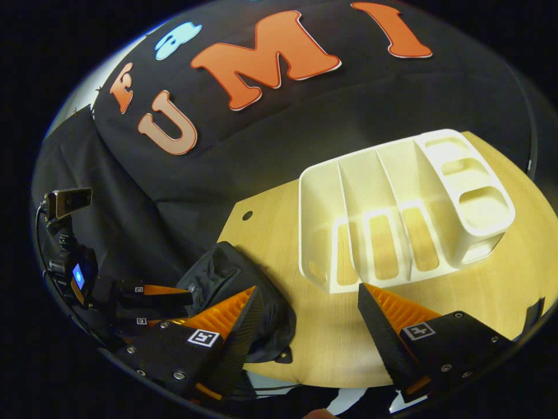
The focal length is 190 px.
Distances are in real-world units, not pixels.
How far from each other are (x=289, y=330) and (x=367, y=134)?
65.5 cm

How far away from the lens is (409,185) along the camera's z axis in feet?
1.132

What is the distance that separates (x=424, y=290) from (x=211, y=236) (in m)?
1.081

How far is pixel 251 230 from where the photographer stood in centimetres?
69.3

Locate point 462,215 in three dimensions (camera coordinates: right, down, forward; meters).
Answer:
(0.234, 0.007, 0.155)

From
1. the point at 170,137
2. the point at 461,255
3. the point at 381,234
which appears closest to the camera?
the point at 461,255

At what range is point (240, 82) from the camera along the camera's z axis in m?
0.425

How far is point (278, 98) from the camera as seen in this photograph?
1.528 feet

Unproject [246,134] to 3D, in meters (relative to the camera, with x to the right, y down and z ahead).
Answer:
(-0.117, -0.290, 0.597)

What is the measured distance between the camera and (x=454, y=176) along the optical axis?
0.627 feet

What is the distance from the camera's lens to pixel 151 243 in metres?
0.765

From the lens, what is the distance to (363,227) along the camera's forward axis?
16.05 inches

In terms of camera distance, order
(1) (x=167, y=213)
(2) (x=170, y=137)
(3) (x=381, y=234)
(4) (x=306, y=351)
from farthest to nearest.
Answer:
(1) (x=167, y=213), (2) (x=170, y=137), (3) (x=381, y=234), (4) (x=306, y=351)

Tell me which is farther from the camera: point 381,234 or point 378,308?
point 381,234

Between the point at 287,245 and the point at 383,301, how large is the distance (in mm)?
431

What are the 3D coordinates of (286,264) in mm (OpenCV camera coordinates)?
(17, 163, 474)

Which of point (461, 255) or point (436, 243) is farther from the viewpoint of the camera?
point (436, 243)

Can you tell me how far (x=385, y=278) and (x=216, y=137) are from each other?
698 mm

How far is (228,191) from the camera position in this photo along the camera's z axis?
0.874 m

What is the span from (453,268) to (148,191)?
4.500 feet

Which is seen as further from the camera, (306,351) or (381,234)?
(381,234)

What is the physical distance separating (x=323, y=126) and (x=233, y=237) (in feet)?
1.869

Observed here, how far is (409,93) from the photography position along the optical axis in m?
0.351
